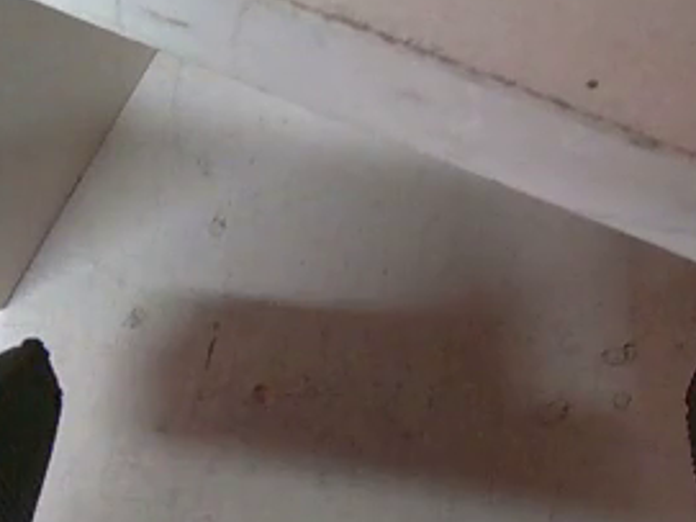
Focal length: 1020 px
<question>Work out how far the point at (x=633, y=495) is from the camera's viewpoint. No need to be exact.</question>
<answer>0.17 meters</answer>
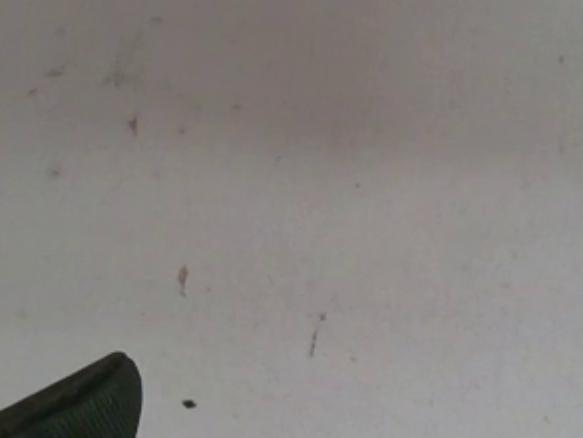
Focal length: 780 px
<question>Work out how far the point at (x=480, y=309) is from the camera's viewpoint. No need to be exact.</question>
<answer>0.31 meters</answer>
